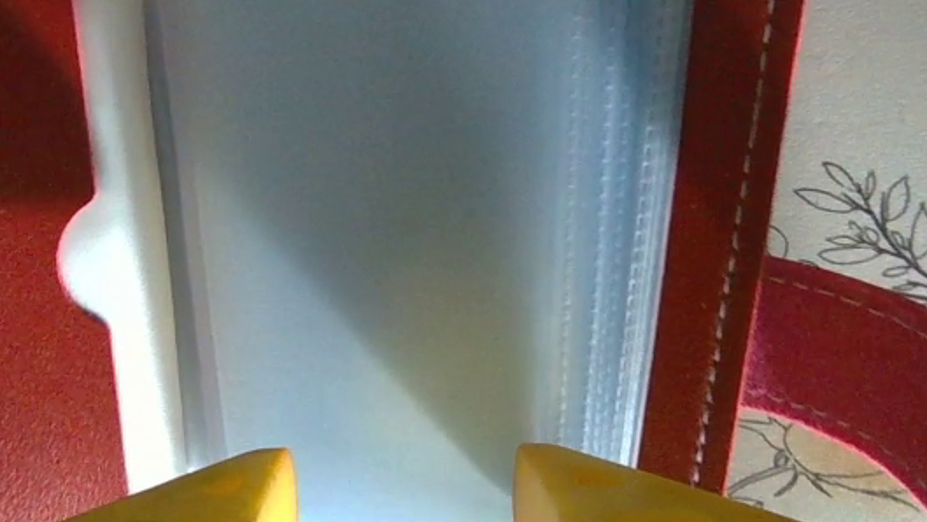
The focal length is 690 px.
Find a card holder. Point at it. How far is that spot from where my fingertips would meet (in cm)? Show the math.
Where the fingertips would meet: pixel (406, 480), depth ~ 9.3 cm
Card holder: pixel (417, 111), depth ~ 8.4 cm
Forward = object depth - fingertip depth = 8.4 - 9.3 = -0.9 cm
Right of the fingertips ~ 0.1 cm
Down from the fingertips ~ -4.9 cm
Total distance = sqrt(forward**2 + right**2 + down**2) = sqrt((-0.9)**2 + 0.1**2 + (-4.9)**2) = 5.0 cm
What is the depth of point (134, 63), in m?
0.102
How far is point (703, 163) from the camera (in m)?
0.080
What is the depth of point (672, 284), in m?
0.084
